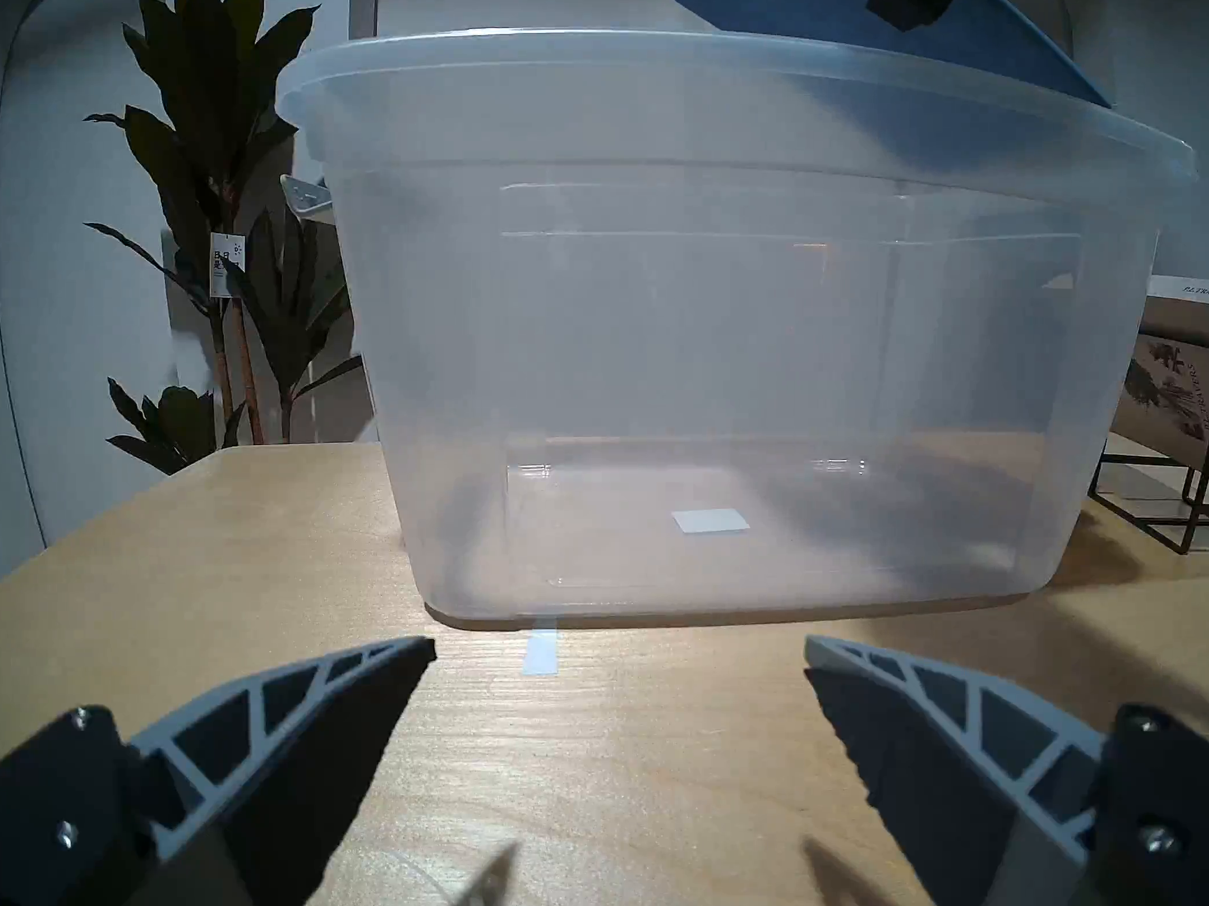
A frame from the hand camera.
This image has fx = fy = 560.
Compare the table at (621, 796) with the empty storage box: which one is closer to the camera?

table

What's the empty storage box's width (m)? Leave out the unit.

0.235

